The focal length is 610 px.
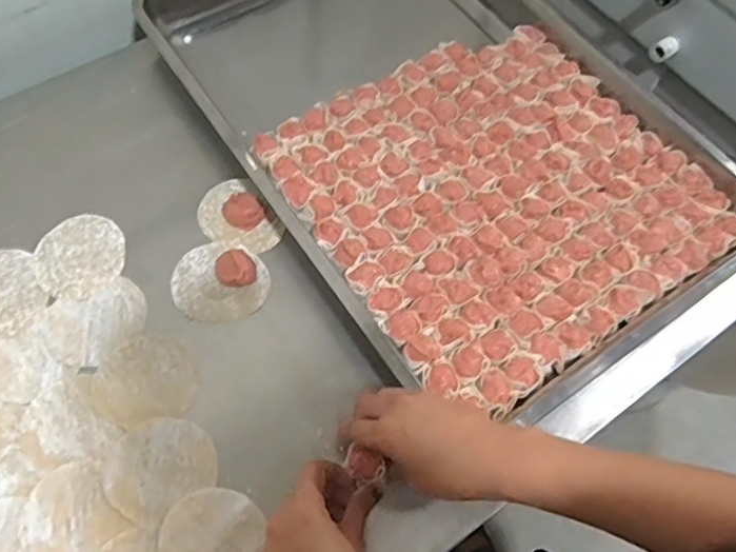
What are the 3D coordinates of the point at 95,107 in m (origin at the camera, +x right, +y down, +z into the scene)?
(-0.288, -0.178, 0.634)

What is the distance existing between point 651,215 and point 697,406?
930 millimetres

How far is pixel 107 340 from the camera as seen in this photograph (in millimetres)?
521

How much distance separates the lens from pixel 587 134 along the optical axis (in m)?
0.634

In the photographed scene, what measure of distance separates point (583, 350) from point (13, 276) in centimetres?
50.8

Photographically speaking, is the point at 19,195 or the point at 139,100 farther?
the point at 139,100

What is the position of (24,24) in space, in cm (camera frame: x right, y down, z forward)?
(-36.2, -26.5, 62.8)

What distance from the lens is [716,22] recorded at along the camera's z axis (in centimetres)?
71.3

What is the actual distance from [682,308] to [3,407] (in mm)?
586

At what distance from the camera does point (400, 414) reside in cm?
42.3

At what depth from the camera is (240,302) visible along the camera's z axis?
0.550 meters

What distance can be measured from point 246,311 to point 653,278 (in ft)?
1.196

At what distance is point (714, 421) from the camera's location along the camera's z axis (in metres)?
1.341

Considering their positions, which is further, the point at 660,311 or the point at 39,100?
the point at 39,100

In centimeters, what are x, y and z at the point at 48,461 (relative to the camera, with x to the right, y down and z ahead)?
(-25.4, 14.8, 47.5)

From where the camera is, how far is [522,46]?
68.3 cm

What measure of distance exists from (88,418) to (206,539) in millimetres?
139

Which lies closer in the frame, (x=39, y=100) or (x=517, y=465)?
(x=517, y=465)

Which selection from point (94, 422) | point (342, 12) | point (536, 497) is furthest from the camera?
point (342, 12)

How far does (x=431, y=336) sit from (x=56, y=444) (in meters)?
0.319

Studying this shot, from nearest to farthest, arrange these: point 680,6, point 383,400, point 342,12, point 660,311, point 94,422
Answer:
point 383,400, point 94,422, point 660,311, point 680,6, point 342,12

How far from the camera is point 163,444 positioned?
0.490 meters

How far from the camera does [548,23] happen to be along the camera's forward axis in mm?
696
